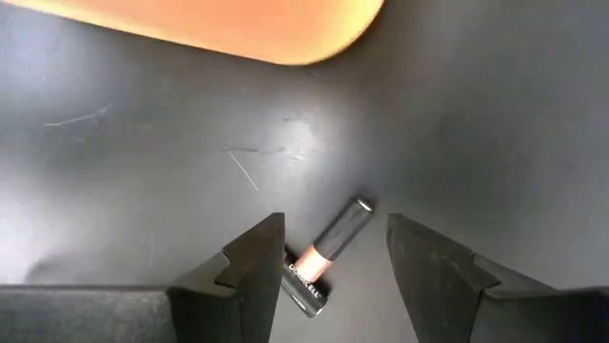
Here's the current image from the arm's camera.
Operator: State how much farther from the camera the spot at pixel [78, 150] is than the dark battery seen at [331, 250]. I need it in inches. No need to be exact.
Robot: 2
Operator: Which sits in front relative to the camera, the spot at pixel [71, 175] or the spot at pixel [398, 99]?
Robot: spot at pixel [398, 99]
